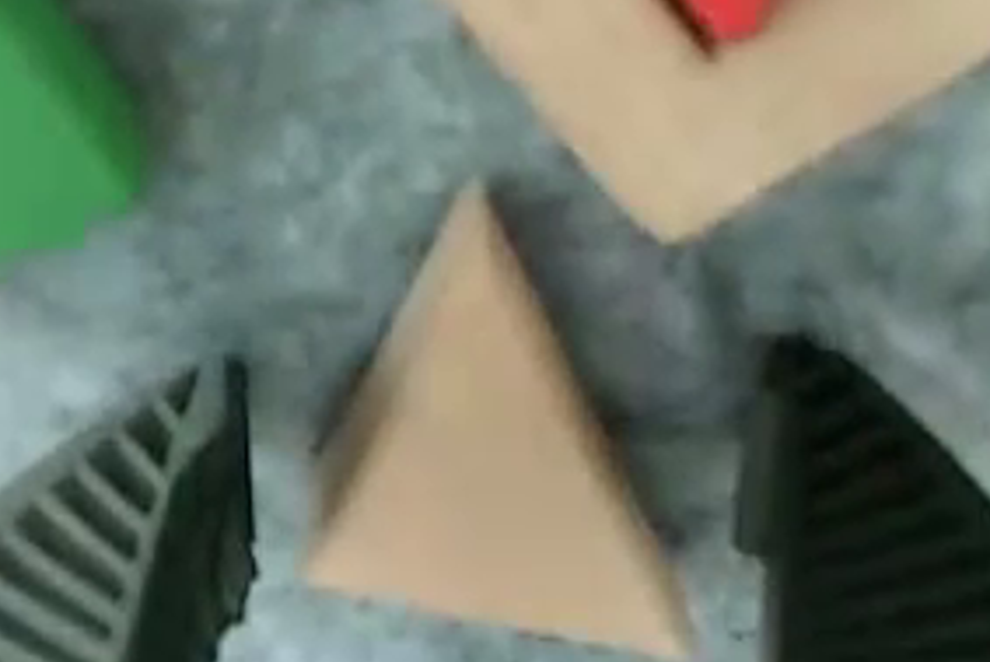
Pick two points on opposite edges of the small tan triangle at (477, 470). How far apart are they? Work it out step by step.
Real size ≈ 2.2 cm
Edges: (309, 555), (590, 414)
Apparent size = √((590 − 309)² + (555 − 414)²) = 314 px
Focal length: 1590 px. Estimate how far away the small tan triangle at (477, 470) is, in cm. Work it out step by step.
Depth = focal length × real size ÷ apparent size = 1590 × 2.2 ÷ 314 = 11.1 cm
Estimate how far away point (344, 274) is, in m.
0.111
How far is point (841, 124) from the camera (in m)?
0.092
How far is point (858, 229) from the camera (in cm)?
10.9
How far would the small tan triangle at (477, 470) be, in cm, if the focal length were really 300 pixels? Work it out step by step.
Depth = focal length × real size ÷ apparent size = 300 × 2.2 ÷ 314 = 2.1 cm
